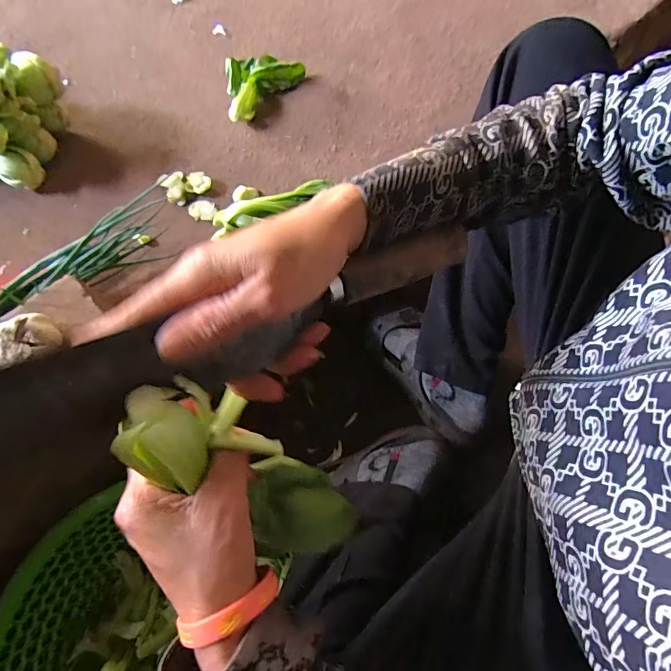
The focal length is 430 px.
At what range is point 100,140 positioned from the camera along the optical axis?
649 mm

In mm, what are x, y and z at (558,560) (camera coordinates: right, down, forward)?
(123, 124, 236)

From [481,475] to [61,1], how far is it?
1.06 metres

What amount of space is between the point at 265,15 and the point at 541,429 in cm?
80.1

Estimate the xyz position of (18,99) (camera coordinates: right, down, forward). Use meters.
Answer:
(-0.412, -0.306, 0.557)

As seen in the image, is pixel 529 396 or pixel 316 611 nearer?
pixel 529 396

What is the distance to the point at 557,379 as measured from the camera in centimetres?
27.4

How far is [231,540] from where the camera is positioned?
224 mm

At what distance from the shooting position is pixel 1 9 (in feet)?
2.50

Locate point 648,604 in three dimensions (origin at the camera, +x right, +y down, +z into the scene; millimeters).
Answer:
(122, 105, 168)

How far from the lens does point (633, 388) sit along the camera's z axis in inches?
8.09

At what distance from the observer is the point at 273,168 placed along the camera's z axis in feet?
2.03

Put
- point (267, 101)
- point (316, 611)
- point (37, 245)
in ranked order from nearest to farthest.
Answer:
point (316, 611) < point (37, 245) < point (267, 101)

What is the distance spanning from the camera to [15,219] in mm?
601

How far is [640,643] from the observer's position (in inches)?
6.64

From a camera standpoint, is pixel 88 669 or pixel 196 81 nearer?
pixel 88 669

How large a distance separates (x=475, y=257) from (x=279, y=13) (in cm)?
58.9

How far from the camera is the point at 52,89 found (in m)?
0.60

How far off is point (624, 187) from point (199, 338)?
290 millimetres

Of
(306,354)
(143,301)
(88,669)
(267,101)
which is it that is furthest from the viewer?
(267,101)

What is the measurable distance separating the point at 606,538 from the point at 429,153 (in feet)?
0.76

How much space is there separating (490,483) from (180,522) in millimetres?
445

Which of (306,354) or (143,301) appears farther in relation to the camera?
(306,354)
